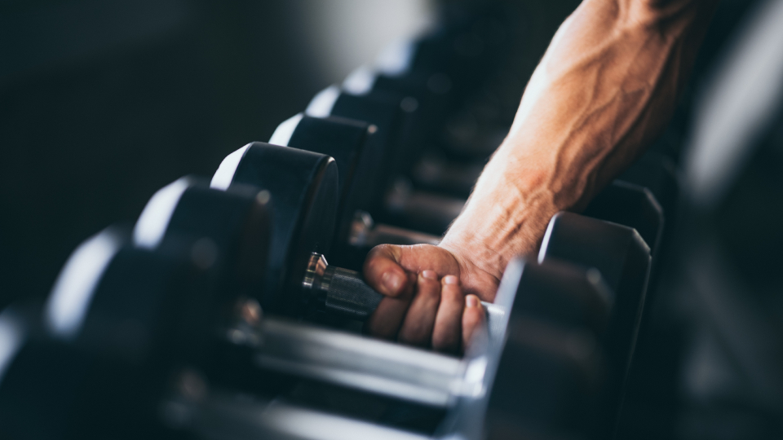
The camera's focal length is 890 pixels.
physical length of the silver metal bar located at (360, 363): 13.7 centimeters
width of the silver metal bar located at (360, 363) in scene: 3.4 centimeters
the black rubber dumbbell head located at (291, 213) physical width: 12.6 centimeters
